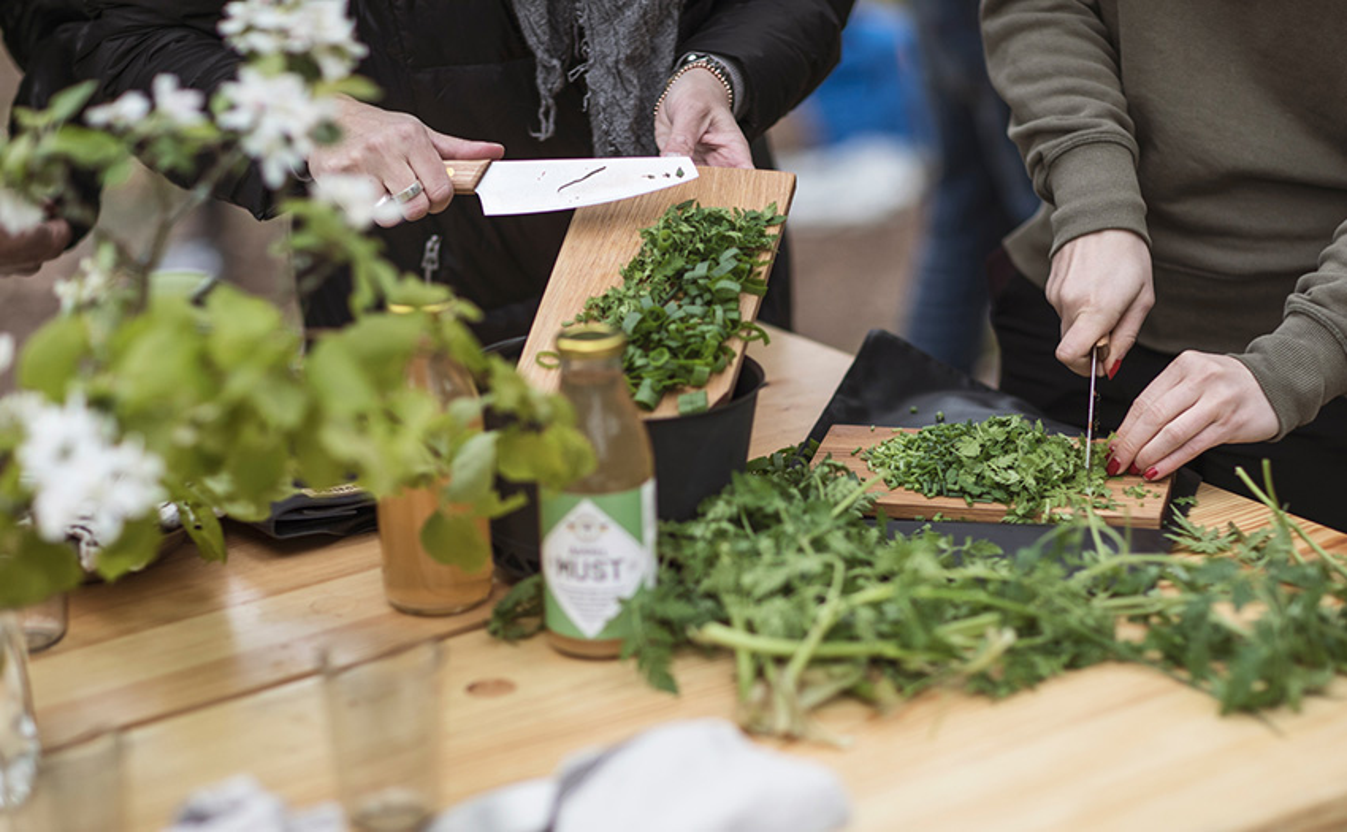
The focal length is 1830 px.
farther object (the surface at <1224, 417> | the glass bottle @ <599, 503>): the surface at <1224, 417>
the chef knife @ <561, 181> observed depth: 1.43 meters
camera-to-black plastic container @ <677, 465> distance: 1.20 meters
the surface at <1007, 278> camera distance: 1.84 meters
the black plastic container @ <677, 465> to the chef knife @ <561, 181> straight line: 0.33 meters
the surface at <45, 396> camera depth: 0.97 meters
